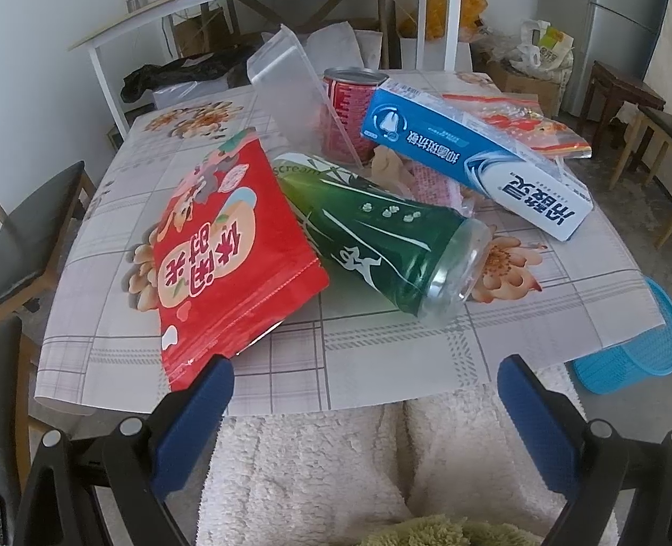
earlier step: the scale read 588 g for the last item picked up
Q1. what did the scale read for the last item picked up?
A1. the scale read 588 g.

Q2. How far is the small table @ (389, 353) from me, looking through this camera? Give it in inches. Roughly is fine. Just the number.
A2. 8

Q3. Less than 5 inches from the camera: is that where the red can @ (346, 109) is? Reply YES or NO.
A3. NO

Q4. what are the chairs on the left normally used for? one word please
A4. sitting

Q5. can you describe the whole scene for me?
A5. a table with a checked, flower-print cover holds a jumble of items, including a red bag, a green bottle, a blue and white box and a red can. there are dark chairs on the left and a blue basket on the right, with more clutter in the background. two gripper fingers with blue pads reach in from the bottom.

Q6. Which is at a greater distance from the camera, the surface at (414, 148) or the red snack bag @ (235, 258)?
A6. surface at (414, 148)

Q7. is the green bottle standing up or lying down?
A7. the green bottle is lying on its side.

